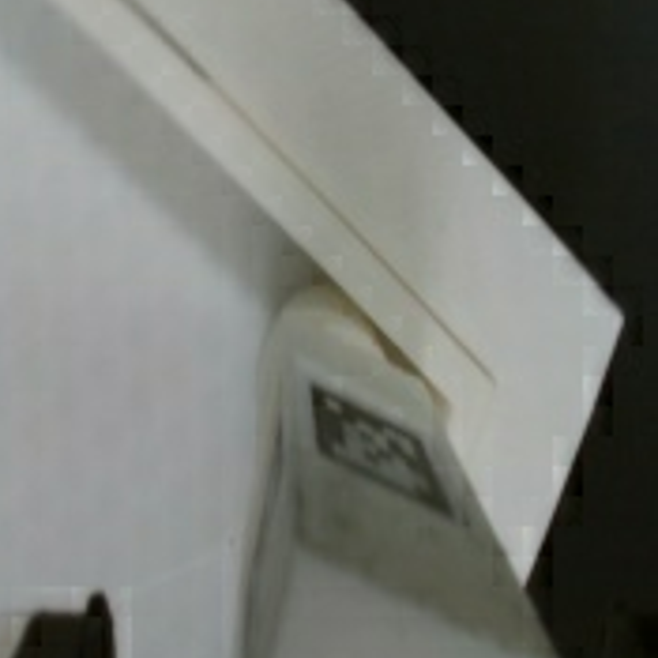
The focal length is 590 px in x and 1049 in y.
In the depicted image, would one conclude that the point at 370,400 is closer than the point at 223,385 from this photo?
Yes

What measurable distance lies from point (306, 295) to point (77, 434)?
60 mm

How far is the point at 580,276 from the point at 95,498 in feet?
0.386

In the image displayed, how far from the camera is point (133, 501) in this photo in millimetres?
149

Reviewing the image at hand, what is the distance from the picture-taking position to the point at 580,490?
0.523 feet

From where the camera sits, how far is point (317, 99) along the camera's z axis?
116mm

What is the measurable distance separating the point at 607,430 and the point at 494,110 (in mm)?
57

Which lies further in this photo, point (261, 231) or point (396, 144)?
point (261, 231)

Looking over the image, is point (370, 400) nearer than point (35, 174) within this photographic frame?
Yes

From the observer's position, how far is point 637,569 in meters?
0.164

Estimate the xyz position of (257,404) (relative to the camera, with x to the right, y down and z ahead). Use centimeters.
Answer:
(-1.8, 1.1, 14.8)

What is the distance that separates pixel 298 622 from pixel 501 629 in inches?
0.94

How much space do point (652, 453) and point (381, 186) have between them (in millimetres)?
92

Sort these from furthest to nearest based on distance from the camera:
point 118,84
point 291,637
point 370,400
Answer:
point 118,84 > point 370,400 > point 291,637

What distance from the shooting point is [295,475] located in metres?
0.077

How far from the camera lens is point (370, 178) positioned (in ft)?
0.390

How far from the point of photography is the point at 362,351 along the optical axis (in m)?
0.127

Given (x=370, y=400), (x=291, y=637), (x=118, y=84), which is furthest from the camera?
(x=118, y=84)

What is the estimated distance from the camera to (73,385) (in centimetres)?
14.5

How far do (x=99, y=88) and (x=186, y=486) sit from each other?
5.8 centimetres

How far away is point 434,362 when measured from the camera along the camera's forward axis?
125 mm

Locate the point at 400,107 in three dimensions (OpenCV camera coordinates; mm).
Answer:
(14, -25, 118)

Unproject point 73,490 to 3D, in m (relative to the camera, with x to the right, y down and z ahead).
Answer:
(-0.064, 0.023, 0.148)
